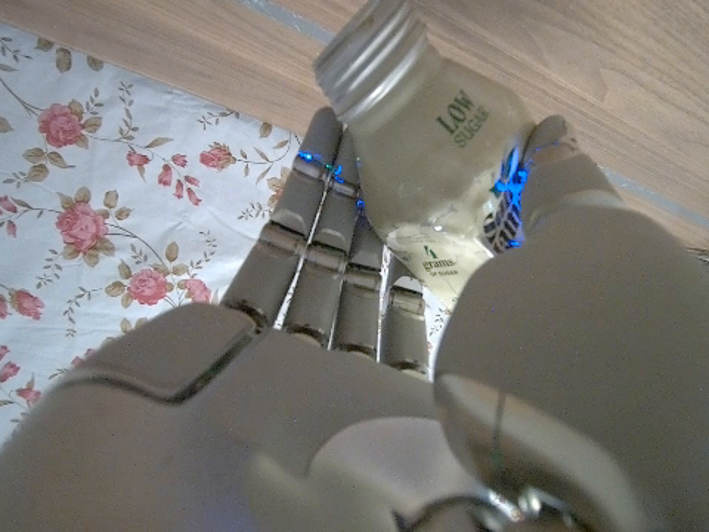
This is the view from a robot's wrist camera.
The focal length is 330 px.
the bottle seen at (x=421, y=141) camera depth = 0.099 metres.
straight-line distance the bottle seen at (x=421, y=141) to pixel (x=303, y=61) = 0.239 metres.
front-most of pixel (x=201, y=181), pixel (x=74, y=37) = Pixel (x=74, y=37).
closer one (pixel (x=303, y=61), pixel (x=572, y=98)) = Pixel (x=572, y=98).
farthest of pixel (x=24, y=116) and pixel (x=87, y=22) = Pixel (x=24, y=116).
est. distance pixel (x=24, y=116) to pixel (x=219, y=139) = 0.218 metres.
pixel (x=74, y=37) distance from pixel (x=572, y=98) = 0.498 metres.
